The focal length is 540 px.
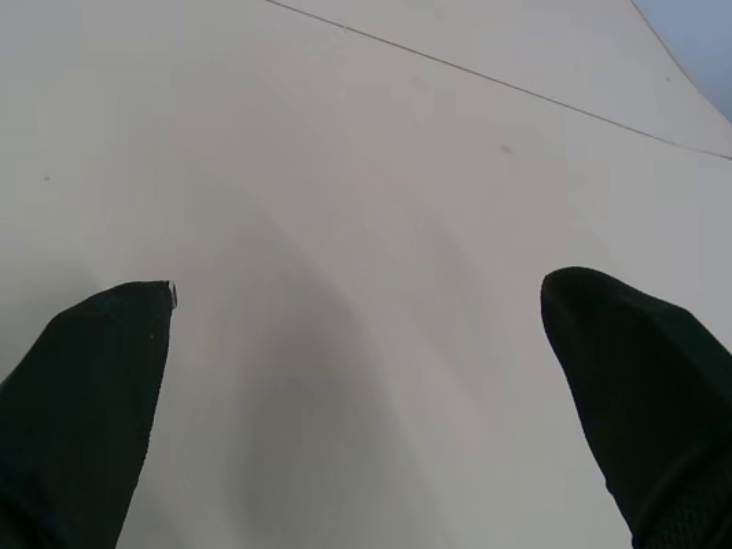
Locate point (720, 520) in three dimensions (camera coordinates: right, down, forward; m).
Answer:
(0.040, 0.028, 0.063)

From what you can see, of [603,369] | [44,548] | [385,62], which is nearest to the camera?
[44,548]

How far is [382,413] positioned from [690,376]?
0.253ft

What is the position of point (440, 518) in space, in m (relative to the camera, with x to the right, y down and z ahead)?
(0.016, 0.053, 0.119)

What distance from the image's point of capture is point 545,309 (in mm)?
100

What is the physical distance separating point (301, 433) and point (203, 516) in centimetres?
2.7

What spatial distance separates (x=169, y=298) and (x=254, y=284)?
4.5cm

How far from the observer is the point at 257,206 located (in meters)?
0.159

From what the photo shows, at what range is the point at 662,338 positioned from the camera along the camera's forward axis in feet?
0.231

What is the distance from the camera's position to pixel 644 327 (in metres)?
0.073

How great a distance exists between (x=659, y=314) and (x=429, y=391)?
7.4cm

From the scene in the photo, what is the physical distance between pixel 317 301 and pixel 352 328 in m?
0.012

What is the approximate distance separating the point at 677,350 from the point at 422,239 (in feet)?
0.359

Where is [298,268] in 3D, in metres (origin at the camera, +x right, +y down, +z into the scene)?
(-0.019, -0.002, 0.150)

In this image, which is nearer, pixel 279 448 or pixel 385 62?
pixel 279 448

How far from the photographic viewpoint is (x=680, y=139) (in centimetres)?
32.3

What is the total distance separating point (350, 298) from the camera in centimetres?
15.0

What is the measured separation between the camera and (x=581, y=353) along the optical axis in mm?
88

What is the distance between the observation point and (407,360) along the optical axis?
5.64 inches

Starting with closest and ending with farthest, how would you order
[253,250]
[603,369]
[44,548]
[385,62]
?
[44,548] < [603,369] < [253,250] < [385,62]

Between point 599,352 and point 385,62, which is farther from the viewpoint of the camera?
point 385,62

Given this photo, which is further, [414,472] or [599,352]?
[414,472]

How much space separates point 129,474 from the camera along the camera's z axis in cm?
7.6
